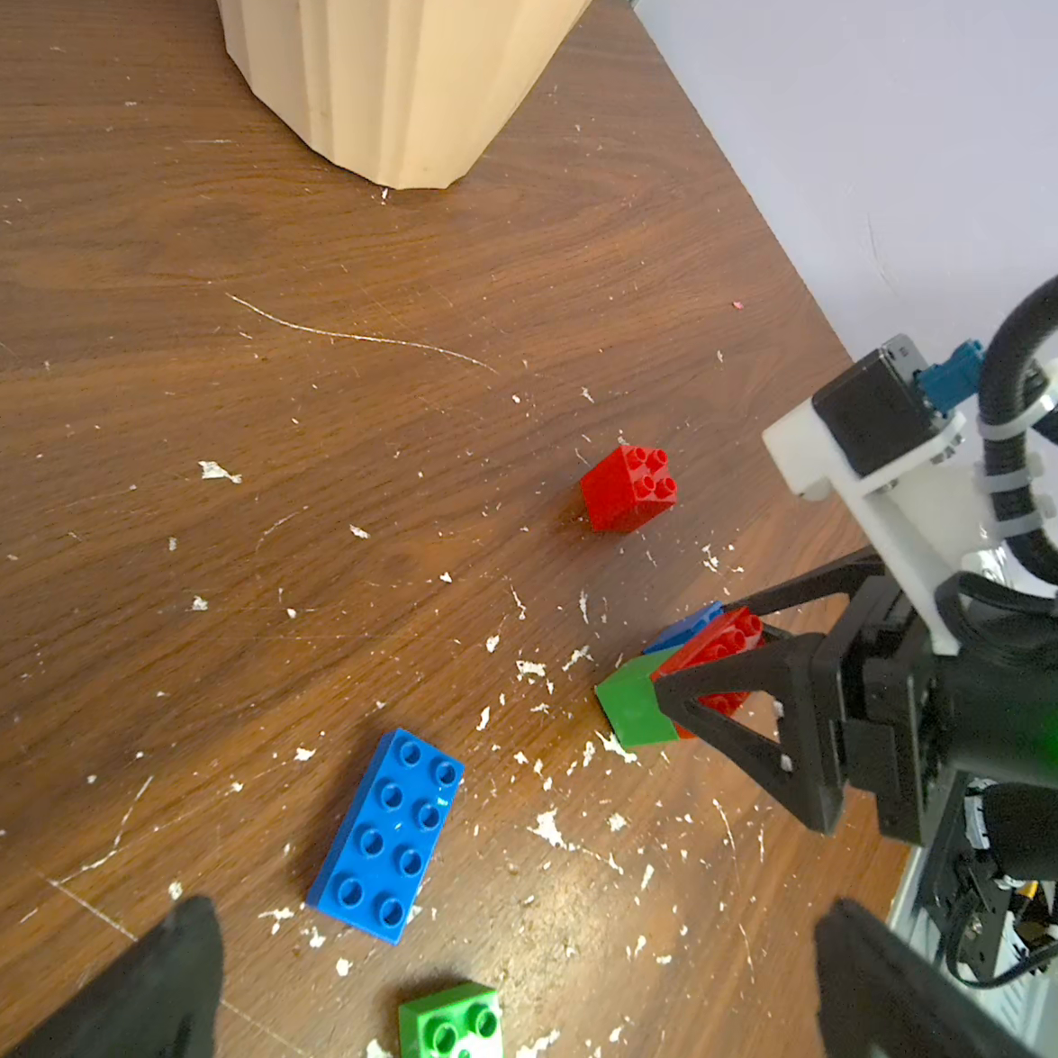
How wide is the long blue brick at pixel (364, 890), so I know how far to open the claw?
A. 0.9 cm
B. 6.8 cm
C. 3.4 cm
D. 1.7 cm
C

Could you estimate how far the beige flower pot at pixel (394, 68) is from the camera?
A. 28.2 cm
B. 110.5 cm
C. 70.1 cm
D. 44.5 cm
A

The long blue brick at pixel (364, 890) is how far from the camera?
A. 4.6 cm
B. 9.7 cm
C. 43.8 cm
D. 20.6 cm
D

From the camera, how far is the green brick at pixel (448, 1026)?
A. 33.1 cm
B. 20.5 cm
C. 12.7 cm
B

